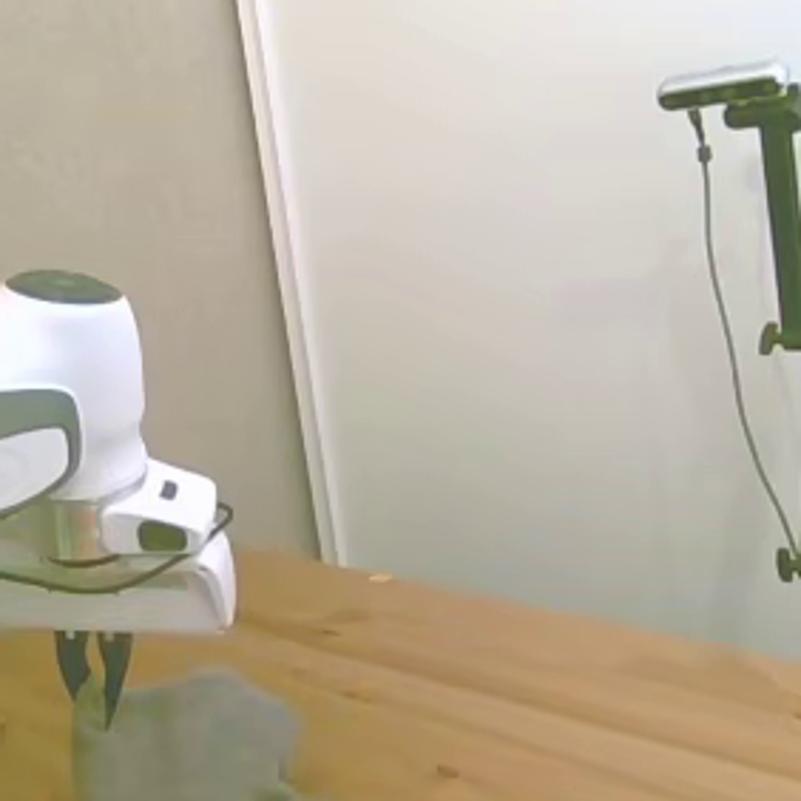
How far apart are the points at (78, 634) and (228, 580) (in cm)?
11.9
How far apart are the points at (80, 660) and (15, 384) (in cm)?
25.3
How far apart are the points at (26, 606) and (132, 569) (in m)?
0.080
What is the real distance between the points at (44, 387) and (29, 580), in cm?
17.7
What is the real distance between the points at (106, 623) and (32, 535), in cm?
9.3
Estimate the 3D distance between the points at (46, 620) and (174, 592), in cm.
9.4
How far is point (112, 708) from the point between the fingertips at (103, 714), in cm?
2.2
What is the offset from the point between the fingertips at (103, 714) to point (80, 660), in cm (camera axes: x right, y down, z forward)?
-0.7, -4.9, -3.8
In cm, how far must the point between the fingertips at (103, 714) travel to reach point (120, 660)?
6.6
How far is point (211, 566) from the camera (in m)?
0.739
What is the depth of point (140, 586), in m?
0.755
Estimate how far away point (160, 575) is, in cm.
75.4
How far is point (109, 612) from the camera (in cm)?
76.5
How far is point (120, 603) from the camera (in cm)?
76.2
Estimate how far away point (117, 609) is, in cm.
76.4
